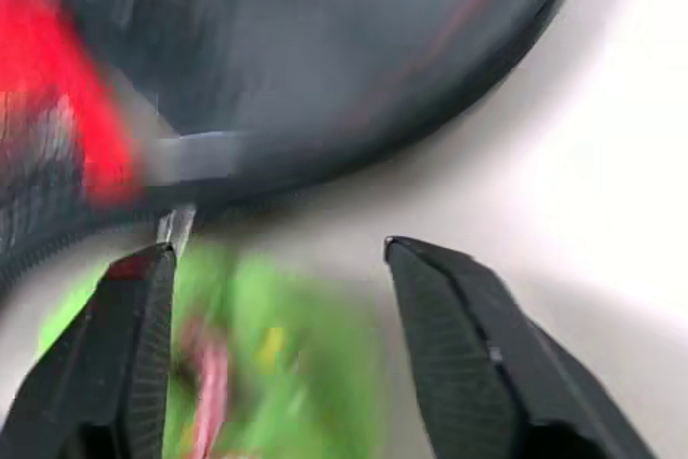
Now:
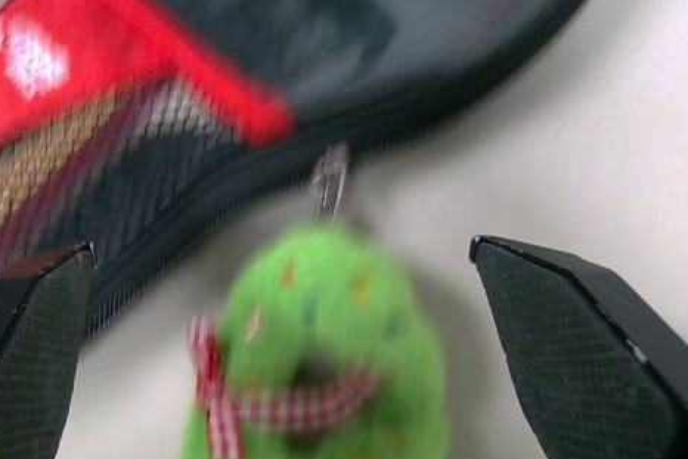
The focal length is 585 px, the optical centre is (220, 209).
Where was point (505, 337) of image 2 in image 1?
on the gripper
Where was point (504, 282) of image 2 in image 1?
on the gripper
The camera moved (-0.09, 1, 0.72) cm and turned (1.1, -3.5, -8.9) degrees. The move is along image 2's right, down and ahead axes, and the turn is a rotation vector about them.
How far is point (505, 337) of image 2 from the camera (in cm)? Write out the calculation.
Same point in image 1: it moves with the camera, so can't triangulate
Depth by eye ≈ 9.5 cm
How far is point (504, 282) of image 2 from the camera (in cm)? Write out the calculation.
Same point in image 1: it moves with the camera, so can't triangulate
Depth by eye ≈ 9.5 cm
